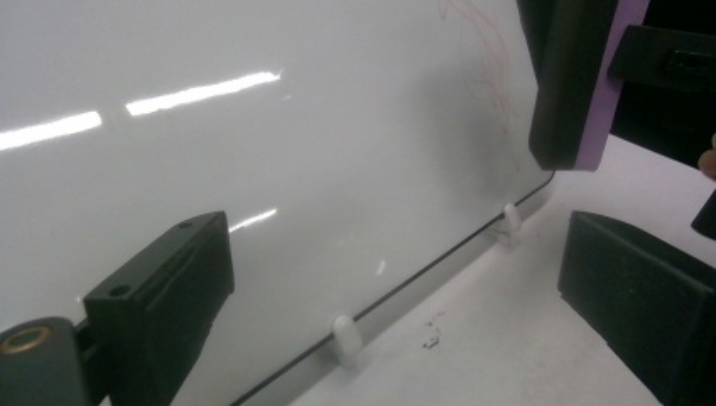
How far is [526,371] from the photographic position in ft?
0.715

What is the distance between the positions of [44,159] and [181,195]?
47mm

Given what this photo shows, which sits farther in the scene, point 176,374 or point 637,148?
point 637,148

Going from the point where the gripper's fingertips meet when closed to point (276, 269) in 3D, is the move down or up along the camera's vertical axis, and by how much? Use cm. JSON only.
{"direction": "down", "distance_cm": 2.6}

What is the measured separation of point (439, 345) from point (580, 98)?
15.9 centimetres

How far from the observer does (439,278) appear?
0.265 m

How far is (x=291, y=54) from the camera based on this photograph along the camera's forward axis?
19.0 centimetres

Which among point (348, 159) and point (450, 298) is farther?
point (450, 298)

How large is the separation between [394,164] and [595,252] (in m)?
0.151

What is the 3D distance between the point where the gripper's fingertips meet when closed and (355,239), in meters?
0.093

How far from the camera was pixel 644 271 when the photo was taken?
0.069m

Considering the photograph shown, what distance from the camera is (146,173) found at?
0.148 m

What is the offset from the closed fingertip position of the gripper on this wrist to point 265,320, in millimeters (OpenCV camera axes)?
(-53, 49, 59)

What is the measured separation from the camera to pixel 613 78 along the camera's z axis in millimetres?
175

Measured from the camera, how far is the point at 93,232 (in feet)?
0.450

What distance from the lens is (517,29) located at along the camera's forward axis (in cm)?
32.0

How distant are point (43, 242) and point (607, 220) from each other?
17.5 centimetres

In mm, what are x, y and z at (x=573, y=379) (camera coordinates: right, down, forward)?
(130, 106, 217)

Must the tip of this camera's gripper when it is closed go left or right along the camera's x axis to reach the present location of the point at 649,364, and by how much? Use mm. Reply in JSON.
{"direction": "right", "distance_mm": 45}

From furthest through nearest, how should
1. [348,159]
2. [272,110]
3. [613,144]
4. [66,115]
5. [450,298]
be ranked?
[613,144] > [450,298] > [348,159] > [272,110] > [66,115]

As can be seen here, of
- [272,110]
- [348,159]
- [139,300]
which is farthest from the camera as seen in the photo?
[348,159]

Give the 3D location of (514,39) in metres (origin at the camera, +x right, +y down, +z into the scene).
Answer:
(0.138, -0.141, 0.317)

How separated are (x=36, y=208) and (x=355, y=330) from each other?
0.147 m

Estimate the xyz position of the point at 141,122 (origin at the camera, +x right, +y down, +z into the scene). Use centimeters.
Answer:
(-8.8, -3.3, 14.9)

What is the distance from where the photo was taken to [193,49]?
0.532 feet

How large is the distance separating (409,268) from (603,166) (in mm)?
333

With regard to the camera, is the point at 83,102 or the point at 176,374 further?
the point at 83,102
